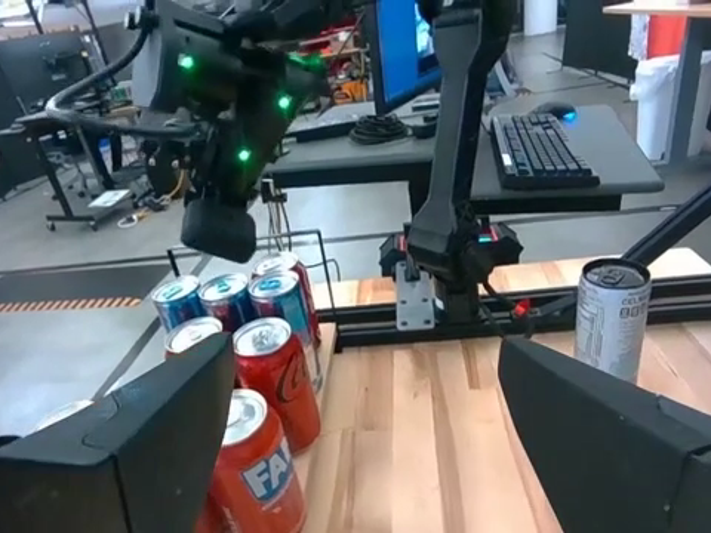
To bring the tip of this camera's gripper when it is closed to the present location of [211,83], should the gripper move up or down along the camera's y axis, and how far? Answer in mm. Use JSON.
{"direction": "up", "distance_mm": 150}

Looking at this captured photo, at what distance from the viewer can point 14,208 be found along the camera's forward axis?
4876 millimetres

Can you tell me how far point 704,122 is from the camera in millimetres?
3111

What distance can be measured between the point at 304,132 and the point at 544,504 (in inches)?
36.88

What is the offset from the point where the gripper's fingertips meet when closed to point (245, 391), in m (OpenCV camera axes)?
(-0.086, 0.073, 0.243)

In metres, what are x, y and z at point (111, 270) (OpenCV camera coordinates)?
(-1.650, 0.025, 3.136)

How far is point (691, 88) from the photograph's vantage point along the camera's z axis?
2.959m

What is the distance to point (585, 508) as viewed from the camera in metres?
0.079

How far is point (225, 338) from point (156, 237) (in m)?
3.743

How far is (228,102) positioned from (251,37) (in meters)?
0.049

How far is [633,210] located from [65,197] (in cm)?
436.1

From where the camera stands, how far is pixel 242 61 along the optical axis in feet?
1.140

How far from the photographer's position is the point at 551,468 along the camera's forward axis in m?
0.088

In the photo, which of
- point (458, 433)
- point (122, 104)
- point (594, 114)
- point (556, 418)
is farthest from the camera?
point (122, 104)

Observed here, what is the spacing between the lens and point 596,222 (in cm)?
272.1

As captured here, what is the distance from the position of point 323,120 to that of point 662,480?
1201mm

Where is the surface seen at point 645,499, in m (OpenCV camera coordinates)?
(0.039, 0.032, 0.067)

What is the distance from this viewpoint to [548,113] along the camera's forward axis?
122.6 centimetres

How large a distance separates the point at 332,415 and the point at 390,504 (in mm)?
134

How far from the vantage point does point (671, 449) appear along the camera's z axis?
0.063 meters

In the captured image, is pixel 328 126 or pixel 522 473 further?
pixel 328 126

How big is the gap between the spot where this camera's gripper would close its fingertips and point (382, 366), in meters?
0.515

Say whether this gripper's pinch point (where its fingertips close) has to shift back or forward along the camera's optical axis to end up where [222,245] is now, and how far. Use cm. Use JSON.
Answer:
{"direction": "forward", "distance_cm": 28.0}

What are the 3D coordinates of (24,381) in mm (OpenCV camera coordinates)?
(-1582, 548, 2170)

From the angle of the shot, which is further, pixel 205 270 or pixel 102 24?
pixel 102 24

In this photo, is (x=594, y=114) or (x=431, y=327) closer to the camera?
(x=431, y=327)

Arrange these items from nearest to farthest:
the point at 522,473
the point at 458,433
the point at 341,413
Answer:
the point at 522,473
the point at 458,433
the point at 341,413
